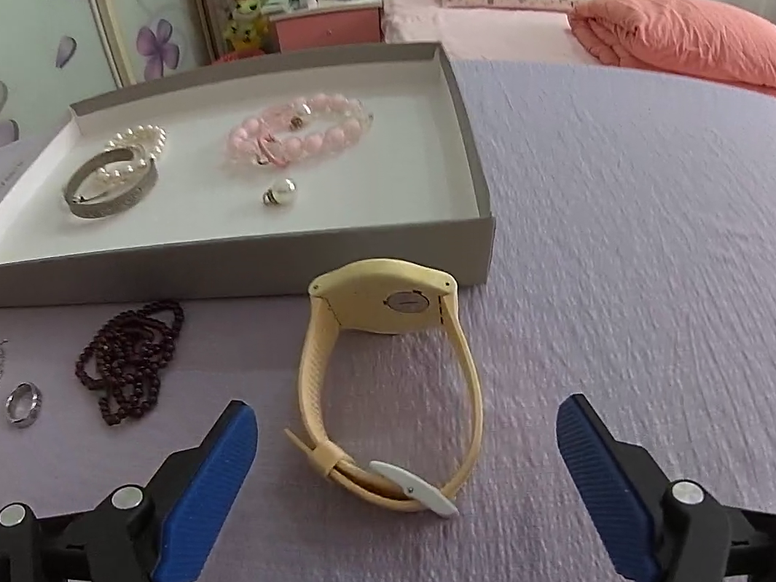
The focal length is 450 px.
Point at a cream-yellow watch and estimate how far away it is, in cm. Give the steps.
Location: (378, 295)
Edges: (299, 370), (482, 398)
Size in pixels = sqrt((482 - 299)^2 + (398 - 370)^2) = 185 px
True size ≈ 5.4 cm
Depth = focal length * true size / size in pixels = 450 * 5.4 / 185 = 13.1 cm
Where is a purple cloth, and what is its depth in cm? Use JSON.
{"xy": [746, 299], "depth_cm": 16.5}
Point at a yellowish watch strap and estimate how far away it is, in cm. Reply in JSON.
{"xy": [334, 463], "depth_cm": 11.2}
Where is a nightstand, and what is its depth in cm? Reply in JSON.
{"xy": [334, 22], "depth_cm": 160.8}
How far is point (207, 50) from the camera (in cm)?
184.7
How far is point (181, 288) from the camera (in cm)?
17.0
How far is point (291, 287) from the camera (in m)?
0.17
